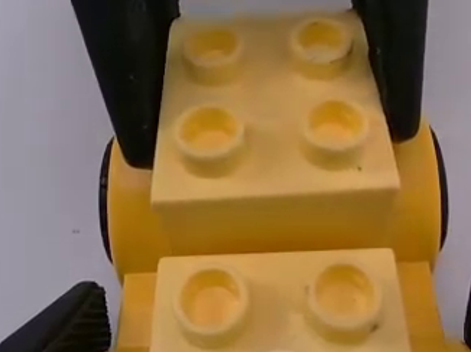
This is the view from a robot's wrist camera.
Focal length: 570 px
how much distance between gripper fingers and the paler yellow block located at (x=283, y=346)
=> 1.1 inches.
